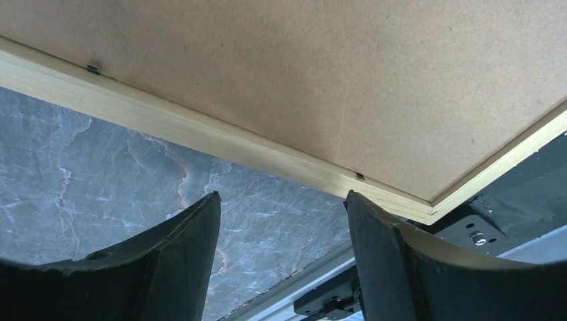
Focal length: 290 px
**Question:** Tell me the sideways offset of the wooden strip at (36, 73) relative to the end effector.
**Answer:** It's 0.087 m left.

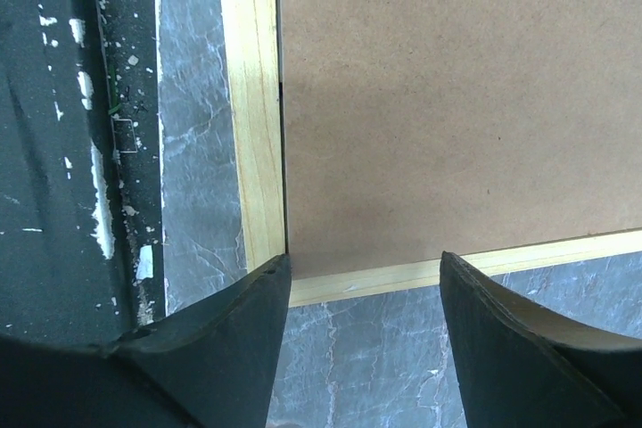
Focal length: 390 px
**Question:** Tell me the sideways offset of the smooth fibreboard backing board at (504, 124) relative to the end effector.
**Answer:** It's 0.061 m right.

